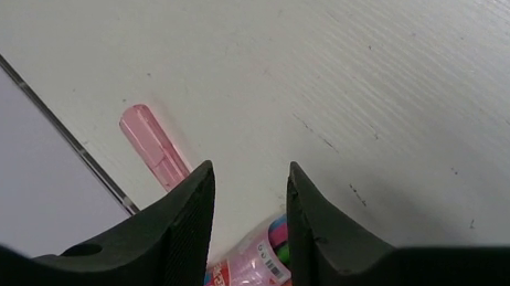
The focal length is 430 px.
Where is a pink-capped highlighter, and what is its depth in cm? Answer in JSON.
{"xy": [139, 125], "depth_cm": 32.9}
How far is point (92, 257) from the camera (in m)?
0.070
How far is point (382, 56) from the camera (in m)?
0.246
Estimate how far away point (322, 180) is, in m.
0.275
